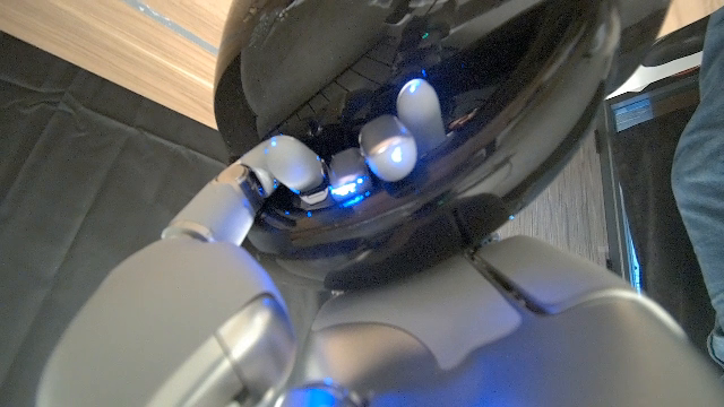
Operator: Find the distance between the point at (57, 164) and the camera. [inches] Format: JSON
Robot: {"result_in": 18.3}
Operator: Depth to the point at (67, 37), please. [inches] Format: JSON
Robot: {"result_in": 17.8}
Operator: Please determine whether the point at (604, 122) is closer to the camera than the point at (118, 251). Format: JSON
Robot: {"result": false}
Operator: Say the depth of the point at (652, 205). [inches] Format: JSON
Robot: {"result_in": 42.1}
